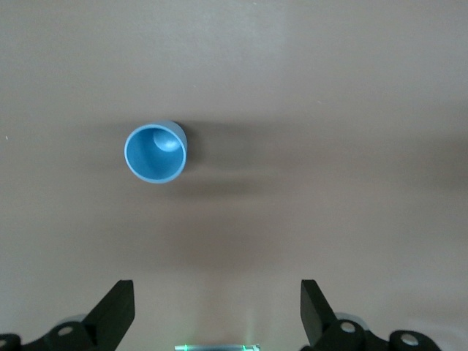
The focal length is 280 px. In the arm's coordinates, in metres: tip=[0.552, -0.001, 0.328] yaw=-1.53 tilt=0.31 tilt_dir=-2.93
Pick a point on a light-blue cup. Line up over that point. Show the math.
Light-blue cup: at (155, 151)
Where the gripper would land: (218, 139)
Offset right in the image ≈ -0.104 m
Offset up in the image ≈ -0.015 m
Image right, in the arm's axes = (cos(yaw), sin(yaw)) = (cos(-1.53), sin(-1.53)) = (0.041, -0.999)
Image up, in the arm's axes = (-sin(yaw), cos(yaw)) = (0.999, 0.041)
Move = offset right × image right + offset up × image up = -0.104 × (0.041, -0.999) + (-0.015) × (0.999, 0.041) = (-0.019, 0.103) m
New position = tip + move = (0.552, -0.001) + (-0.019, 0.103) = (0.533, 0.102) m
Length of the move = √((-0.019)² + 0.103²) = 0.105 m
Lined up already (within 0.02 m)? 0.105 ≥ 0.02, so no
